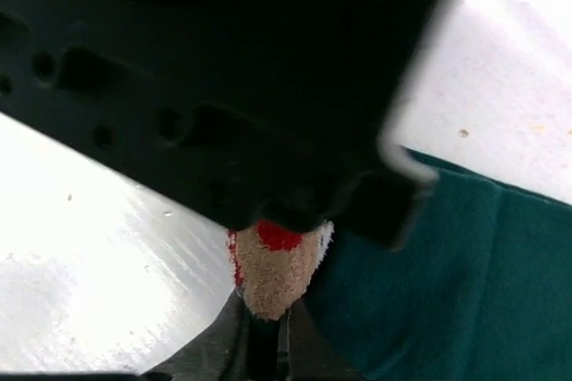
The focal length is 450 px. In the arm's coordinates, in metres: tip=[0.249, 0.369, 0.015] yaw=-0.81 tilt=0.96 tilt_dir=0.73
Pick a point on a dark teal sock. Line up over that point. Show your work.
Dark teal sock: at (513, 286)
Where the gripper would land: (270, 295)
Offset right in the picture: about 0.086 m
Offset up in the picture: about 0.004 m
Picture right, in the arm's axes = (cos(yaw), sin(yaw)) = (cos(-0.81), sin(-0.81)) = (0.689, -0.724)
Picture up, in the arm's axes = (-sin(yaw), cos(yaw)) = (0.724, 0.689)
Move = offset right * picture right + offset up * picture up = 0.086 * (0.689, -0.724) + 0.004 * (0.724, 0.689) = (0.062, -0.060) m
Target = tip + move = (0.249, 0.369) + (0.062, -0.060) = (0.311, 0.309) m
Distance to move = sqrt(0.062^2 + (-0.060)^2) = 0.086 m
Lined up to begin with (within 0.02 m)? 0.086 >= 0.02, so no
